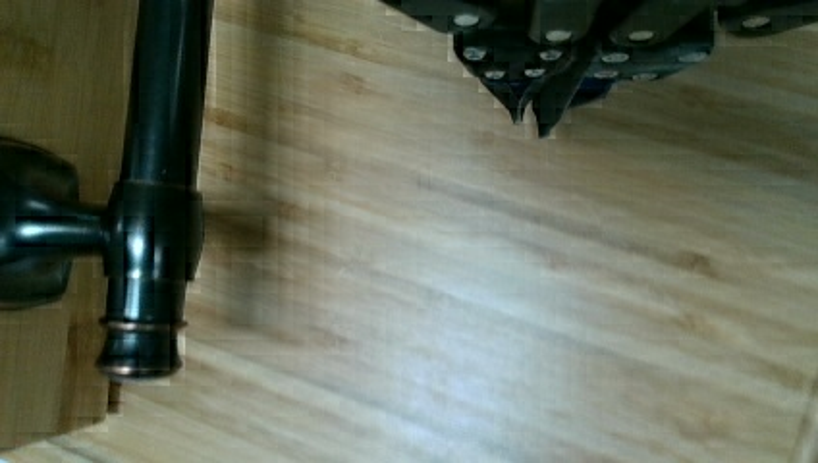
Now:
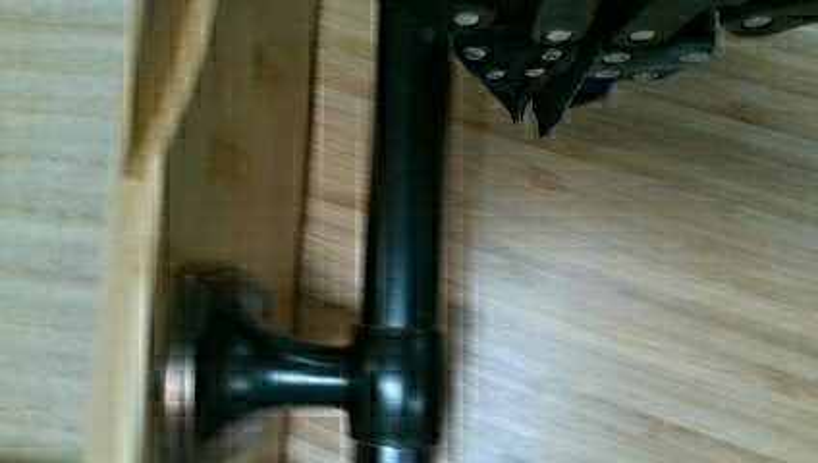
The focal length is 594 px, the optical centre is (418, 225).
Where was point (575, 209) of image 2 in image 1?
[380, 112]
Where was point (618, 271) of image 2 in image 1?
[413, 166]
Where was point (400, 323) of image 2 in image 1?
[148, 178]
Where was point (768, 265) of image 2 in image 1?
[541, 158]
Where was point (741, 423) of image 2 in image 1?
[510, 296]
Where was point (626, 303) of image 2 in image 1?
[418, 194]
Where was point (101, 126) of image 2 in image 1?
out of view
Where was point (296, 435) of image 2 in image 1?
hidden
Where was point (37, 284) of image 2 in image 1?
out of view
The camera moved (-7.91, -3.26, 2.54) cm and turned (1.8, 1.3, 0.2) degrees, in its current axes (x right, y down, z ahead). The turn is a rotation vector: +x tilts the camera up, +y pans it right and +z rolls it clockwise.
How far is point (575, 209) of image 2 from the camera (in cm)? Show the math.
Match in image 1: (380, 112)
Lens distortion: small
Corrected for the turn = (380, 112) rotated by (-1.8, -1.3, -0.2) degrees = (366, 131)
Parallax in x = 366 - 575 = -209 px
Pixels from centre = 366 - 418 = -52 px
Depth = (focal length * move right - pixels from centre * move ahead) / parallax = (594 * (-7.91) - (-52) * 2.54) / (-209) = (-4698.54 - (-132.08)) / (-209) = -4566.46 / (-209) = 21.8 cm
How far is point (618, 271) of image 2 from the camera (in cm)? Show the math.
Match in image 1: (413, 166)
Lens distortion: small
Corrected for the turn = (413, 166) rotated by (-1.8, -1.3, -0.2) degrees = (399, 185)
Parallax in x = 399 - 618 = -219 px
Pixels from centre = 399 - 418 = -19 px
Depth = (focal length * move right - pixels from centre * move ahead) / parallax = (594 * (-7.91) - (-19) * 2.54) / (-219) = (-4698.54 - (-48.26)) / (-219) = -4650.28 / (-219) = 21.2 cm
